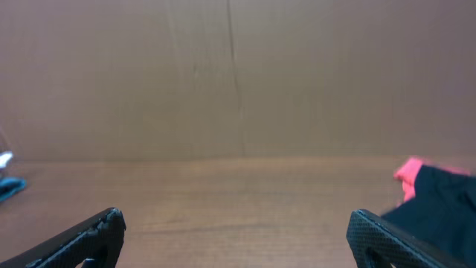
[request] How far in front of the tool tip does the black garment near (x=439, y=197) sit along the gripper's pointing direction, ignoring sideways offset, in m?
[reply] 0.241
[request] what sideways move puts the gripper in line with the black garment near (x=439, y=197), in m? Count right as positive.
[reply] +0.330
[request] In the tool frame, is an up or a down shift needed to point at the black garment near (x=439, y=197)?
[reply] down
